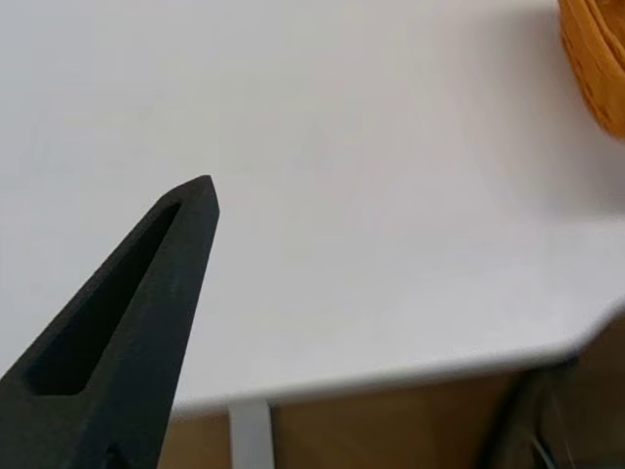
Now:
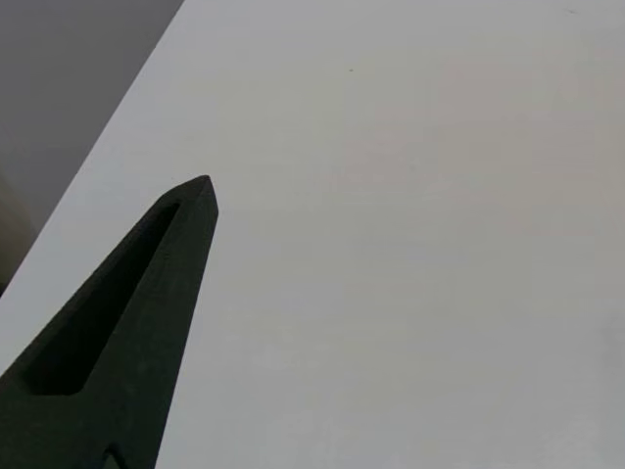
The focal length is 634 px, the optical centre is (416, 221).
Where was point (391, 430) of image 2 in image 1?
[261, 332]
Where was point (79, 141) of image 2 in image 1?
out of view
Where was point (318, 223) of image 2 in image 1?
[172, 153]
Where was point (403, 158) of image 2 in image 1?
[245, 78]
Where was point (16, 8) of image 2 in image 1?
out of view
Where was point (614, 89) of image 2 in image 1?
out of view
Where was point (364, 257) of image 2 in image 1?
[220, 182]
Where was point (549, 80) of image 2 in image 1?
out of view
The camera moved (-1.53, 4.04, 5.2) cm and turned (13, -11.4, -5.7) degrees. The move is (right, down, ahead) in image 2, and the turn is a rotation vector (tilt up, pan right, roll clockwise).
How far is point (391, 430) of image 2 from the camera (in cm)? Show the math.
Same point in image 1: (261, 332)
Lens distortion: small
Corrected for the turn = (261, 332) rotated by (-13, 11.4, 5.7) degrees = (367, 473)
Shift in y = 473 - 430 = 43 px
Pixels from centre = 473 - 221 = 252 px
Depth = (focal length * move down - pixels from centre * move ahead) / shift = (634 * 4.04 - 252 * 5.2) / 43 = (2561.36 - 1310.4) / 43 = 1250.96 / 43 = 29.1 cm
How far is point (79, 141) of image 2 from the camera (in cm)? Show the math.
Same point in image 1: out of view, so can't triangulate
Depth by eye ≈ 86.9 cm
